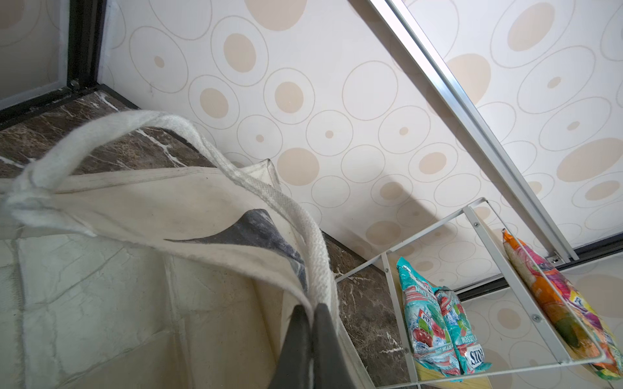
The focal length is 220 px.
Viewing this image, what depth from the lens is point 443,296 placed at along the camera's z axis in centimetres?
46.6

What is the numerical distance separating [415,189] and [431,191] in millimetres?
41

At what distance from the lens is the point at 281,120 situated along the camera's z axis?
1.535 feet

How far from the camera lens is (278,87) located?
427mm

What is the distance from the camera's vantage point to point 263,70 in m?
0.410

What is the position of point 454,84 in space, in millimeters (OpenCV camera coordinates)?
(247, -174, 368)

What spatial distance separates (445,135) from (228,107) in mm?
462

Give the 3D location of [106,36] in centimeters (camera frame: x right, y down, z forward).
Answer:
(-36.1, -26.6, 38.9)

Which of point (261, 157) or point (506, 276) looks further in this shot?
point (261, 157)

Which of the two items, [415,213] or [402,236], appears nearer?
[415,213]

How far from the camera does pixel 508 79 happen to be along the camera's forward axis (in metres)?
0.386

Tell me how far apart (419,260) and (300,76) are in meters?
0.657

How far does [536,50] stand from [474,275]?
663mm

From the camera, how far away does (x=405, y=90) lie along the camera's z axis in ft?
1.359

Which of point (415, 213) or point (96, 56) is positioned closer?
point (96, 56)

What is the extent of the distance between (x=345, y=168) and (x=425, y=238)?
0.354m

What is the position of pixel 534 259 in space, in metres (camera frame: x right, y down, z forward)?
(0.308, 0.082, 0.296)

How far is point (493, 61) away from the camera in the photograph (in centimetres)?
37.0

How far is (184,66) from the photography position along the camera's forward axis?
413 millimetres

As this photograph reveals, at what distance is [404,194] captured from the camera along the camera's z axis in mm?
574

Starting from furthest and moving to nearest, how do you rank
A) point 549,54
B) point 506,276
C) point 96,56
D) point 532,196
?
point 532,196, point 96,56, point 549,54, point 506,276

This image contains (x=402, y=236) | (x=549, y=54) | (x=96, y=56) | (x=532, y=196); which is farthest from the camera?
(x=402, y=236)

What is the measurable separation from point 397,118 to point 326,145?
0.157m
